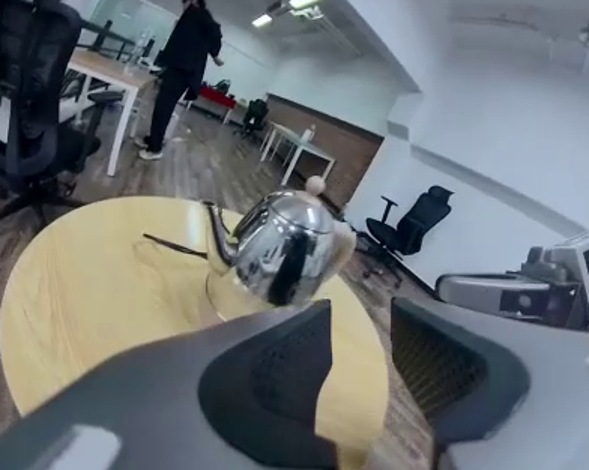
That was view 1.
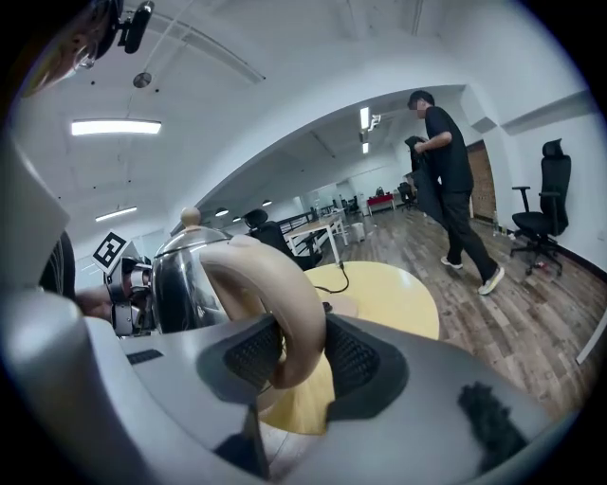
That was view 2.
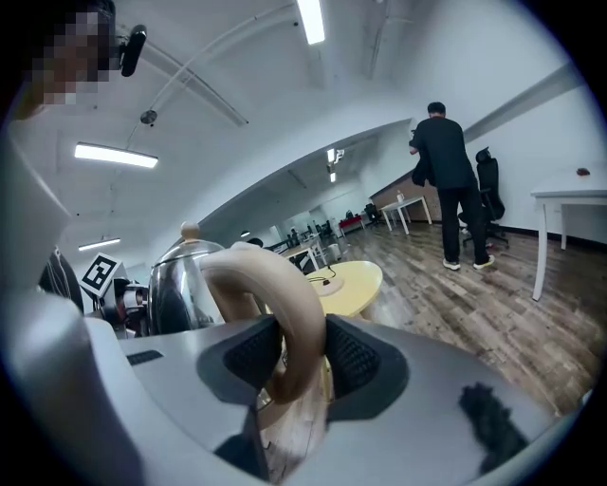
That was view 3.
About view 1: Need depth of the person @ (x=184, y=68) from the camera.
5.8 ft
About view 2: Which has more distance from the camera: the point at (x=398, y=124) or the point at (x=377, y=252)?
The point at (x=398, y=124)
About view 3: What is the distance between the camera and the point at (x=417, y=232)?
9.4 ft
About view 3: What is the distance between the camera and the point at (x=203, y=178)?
8.4 ft
